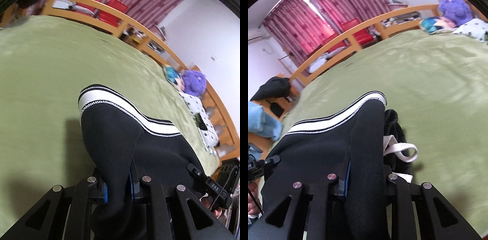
(1) Which is nearer to us in this shot, the spot at column 407, row 171 or the spot at column 388, row 100?
Solution: The spot at column 407, row 171.
(2) For the log: distance between the spot at column 286, row 122 and the spot at column 456, row 92?
Solution: Around 1.099 metres.
(3) camera to the spot at column 286, row 122 distance pls
Solution: Around 0.806 metres.
(4) How distant is the spot at column 402, row 213 from the spot at column 388, row 100?
Solution: Around 0.296 metres.
(5) Which is farther out, the spot at column 402, row 40 or the spot at column 456, row 92?
Solution: The spot at column 402, row 40.
(6) In this picture, how far from the camera is the spot at column 402, row 213?
Solution: Around 0.044 metres.
